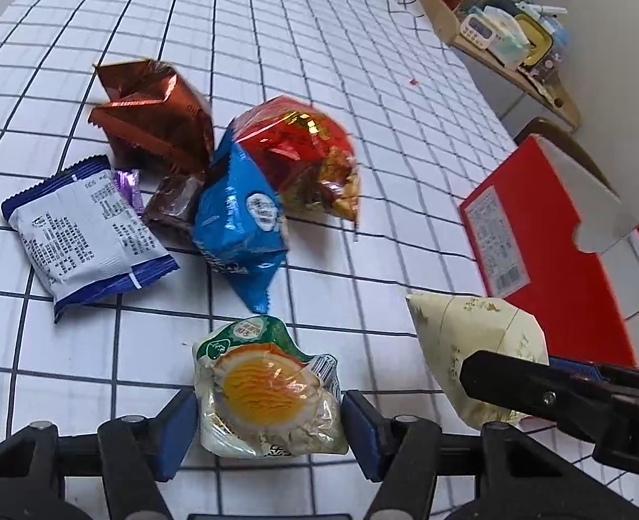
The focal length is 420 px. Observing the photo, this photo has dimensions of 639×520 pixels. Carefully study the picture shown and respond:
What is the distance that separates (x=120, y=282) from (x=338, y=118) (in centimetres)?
27.2

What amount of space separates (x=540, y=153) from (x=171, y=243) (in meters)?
0.295

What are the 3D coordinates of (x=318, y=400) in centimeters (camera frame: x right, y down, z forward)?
(0.0, 4.7, 13.6)

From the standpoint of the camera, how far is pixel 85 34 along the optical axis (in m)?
0.291

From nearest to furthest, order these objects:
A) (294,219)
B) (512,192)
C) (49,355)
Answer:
(49,355) → (294,219) → (512,192)

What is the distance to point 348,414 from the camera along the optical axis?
130 millimetres

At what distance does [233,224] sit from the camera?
17.7 cm

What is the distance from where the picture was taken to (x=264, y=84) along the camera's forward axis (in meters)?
0.358

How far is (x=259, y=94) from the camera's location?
34.4 centimetres

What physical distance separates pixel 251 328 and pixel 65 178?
135 millimetres

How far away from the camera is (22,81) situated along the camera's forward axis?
0.231 meters

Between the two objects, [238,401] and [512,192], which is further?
[512,192]

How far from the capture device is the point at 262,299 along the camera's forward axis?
0.740ft

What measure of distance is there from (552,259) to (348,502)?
9.07 inches

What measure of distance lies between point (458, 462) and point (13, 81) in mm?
347

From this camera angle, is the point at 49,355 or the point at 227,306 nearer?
the point at 49,355

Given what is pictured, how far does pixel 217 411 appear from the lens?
137mm

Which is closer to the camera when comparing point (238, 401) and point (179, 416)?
point (179, 416)

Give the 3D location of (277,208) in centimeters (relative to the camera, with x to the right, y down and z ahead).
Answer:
(-2.0, -2.6, 20.6)

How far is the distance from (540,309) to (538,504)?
0.883 ft

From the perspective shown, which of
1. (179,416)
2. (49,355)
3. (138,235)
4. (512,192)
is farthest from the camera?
(512,192)

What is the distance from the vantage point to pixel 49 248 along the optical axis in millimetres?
168

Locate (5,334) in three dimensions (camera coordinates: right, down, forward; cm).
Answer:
(-14.4, 3.2, 15.0)
